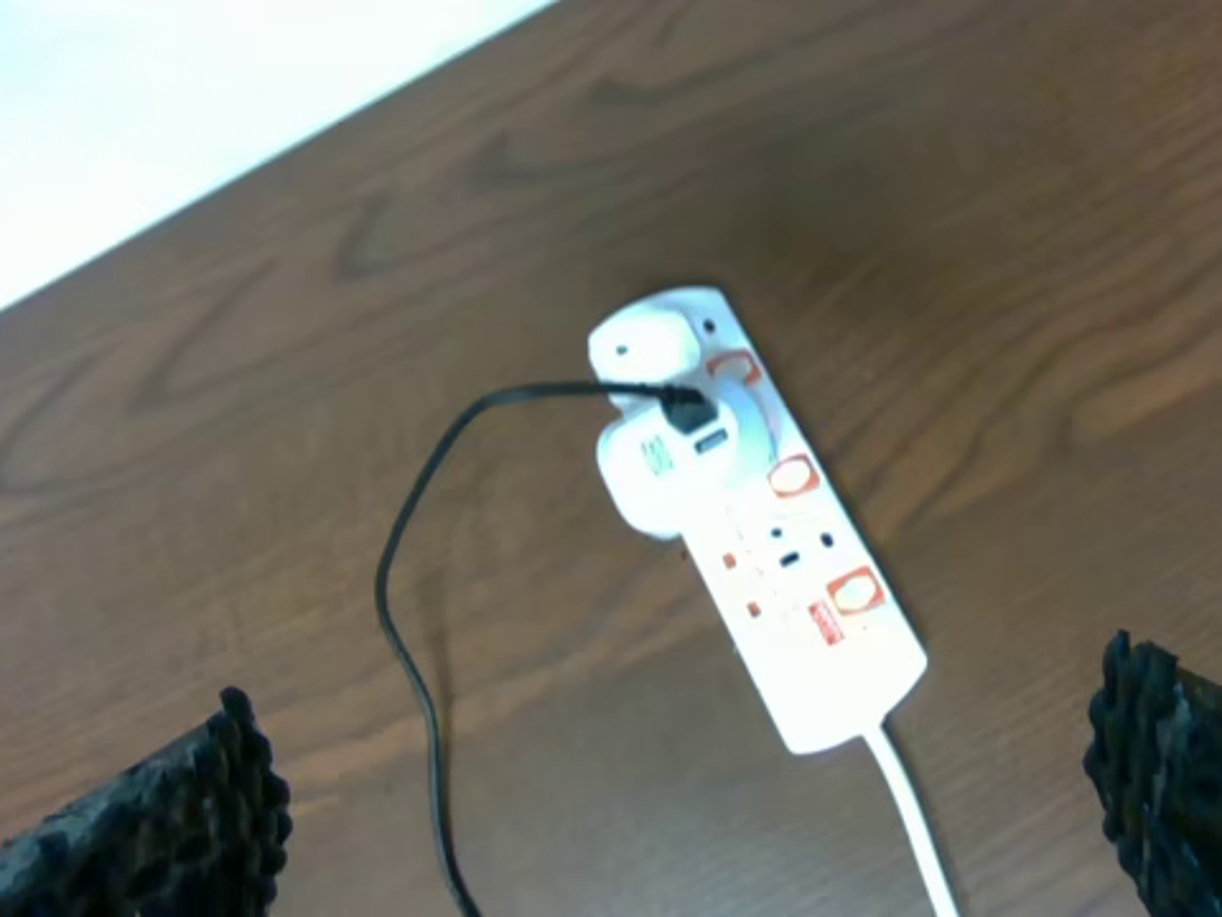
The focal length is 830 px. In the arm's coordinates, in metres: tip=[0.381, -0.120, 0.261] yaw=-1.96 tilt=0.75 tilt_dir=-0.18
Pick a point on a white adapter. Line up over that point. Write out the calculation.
White adapter: pixel (663, 477)
Spot straight below the gripper: (781, 727)
Error right in the picture ≈ -0.040 m
Error up in the picture ≈ 0.093 m
Picture right, in the arm's axes = (cos(yaw), sin(yaw)) = (cos(-1.96), sin(-1.96)) = (-0.379, -0.925)
Picture up, in the arm's axes = (-sin(yaw), cos(yaw)) = (0.925, -0.379)
Move = error right × picture right + error up × picture up = -0.040 × (-0.379, -0.925) + 0.093 × (0.925, -0.379) = (0.101, 0.002) m
New position = tip + move = (0.381, -0.120) + (0.101, 0.002) = (0.482, -0.118) m
Distance to move = √(0.101² + 0.002²) = 0.101 m
Already lined up (within 0.02 m)? 0.101 ≥ 0.02, so no
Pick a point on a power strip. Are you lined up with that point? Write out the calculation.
Power strip: pixel (805, 574)
Spot straight below the gripper: (781, 727)
Error right in the picture ≈ 0.012 m
Error up in the picture ≈ 0.059 m
Picture right, in the arm's axes = (cos(yaw), sin(yaw)) = (cos(-1.96), sin(-1.96)) = (-0.379, -0.925)
Picture up, in the arm's axes = (-sin(yaw), cos(yaw)) = (0.925, -0.379)
Move = error right × picture right + error up × picture up = 0.012 × (-0.379, -0.925) + 0.059 × (0.925, -0.379) = (0.050, -0.033) m
New position = tip + move = (0.381, -0.120) + (0.050, -0.033) = (0.431, -0.153) m
Distance to move = √(0.050² + (-0.033)²) = 0.060 m
Lined up (within 0.02 m)? 0.060 ≥ 0.02, so no
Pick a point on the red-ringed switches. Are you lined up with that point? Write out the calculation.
Red-ringed switches: pixel (793, 477)
Spot straight below the gripper: (781, 727)
Error right in the picture ≈ 0.009 m
Error up in the picture ≈ 0.100 m
Picture right, in the arm's axes = (cos(yaw), sin(yaw)) = (cos(-1.96), sin(-1.96)) = (-0.379, -0.925)
Picture up, in the arm's axes = (-sin(yaw), cos(yaw)) = (0.925, -0.379)
Move = error right × picture right + error up × picture up = 0.009 × (-0.379, -0.925) + 0.100 × (0.925, -0.379) = (0.089, -0.046) m
New position = tip + move = (0.381, -0.120) + (0.089, -0.046) = (0.470, -0.166) m
Distance to move = √(0.089² + (-0.046)²) = 0.100 m
Lined up (within 0.02 m)? 0.100 ≥ 0.02, so no
